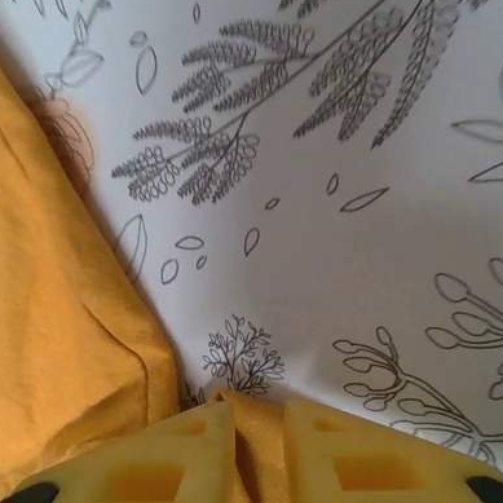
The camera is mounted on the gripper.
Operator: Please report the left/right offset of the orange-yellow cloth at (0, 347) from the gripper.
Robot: 7 cm to the left
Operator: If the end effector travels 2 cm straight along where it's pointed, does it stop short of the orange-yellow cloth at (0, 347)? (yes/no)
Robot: yes
